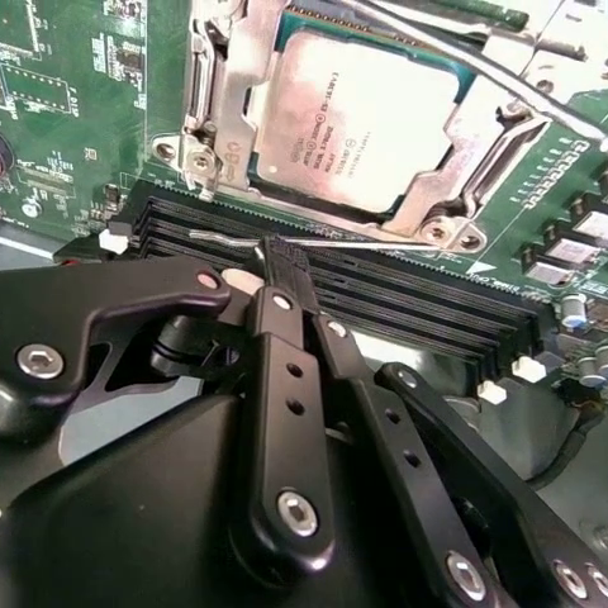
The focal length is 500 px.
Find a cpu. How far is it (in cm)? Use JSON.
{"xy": [355, 120], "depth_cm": 11.7}
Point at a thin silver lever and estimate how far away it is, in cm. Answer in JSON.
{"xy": [361, 245], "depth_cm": 15.6}
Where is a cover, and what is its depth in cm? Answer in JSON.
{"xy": [232, 120], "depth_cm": 12.7}
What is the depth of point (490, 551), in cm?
8.7
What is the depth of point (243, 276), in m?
0.14
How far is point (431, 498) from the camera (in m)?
0.08
